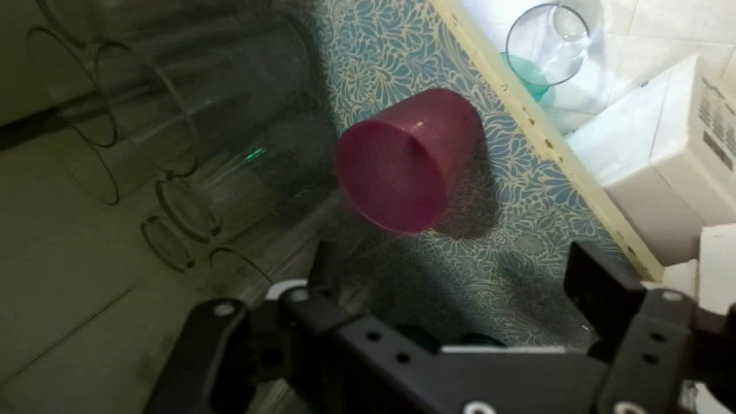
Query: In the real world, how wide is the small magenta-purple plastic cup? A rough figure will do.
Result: 70 mm
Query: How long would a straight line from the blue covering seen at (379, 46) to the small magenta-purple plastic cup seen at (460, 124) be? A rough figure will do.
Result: 90 mm
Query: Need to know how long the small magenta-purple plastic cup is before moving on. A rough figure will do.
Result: 101 mm
